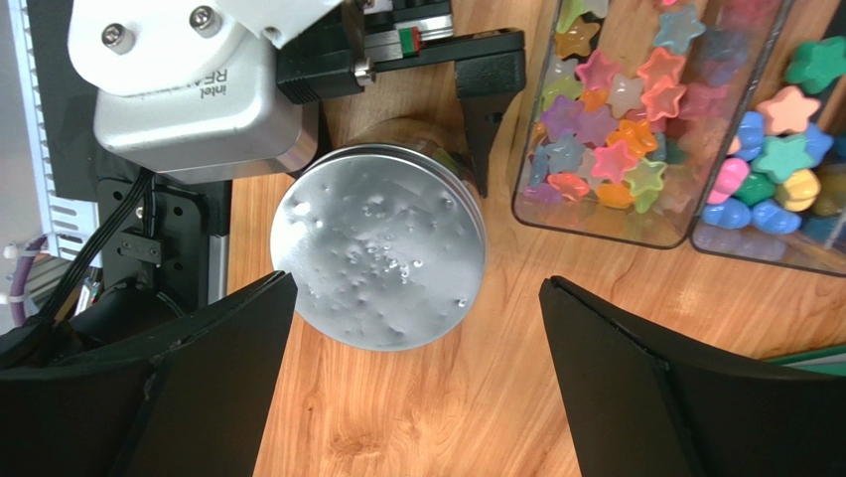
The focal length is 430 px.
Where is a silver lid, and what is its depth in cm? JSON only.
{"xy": [377, 234], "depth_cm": 16.1}
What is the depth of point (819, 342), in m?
0.264
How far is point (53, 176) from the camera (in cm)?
27.8
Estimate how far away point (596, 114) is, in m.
0.213
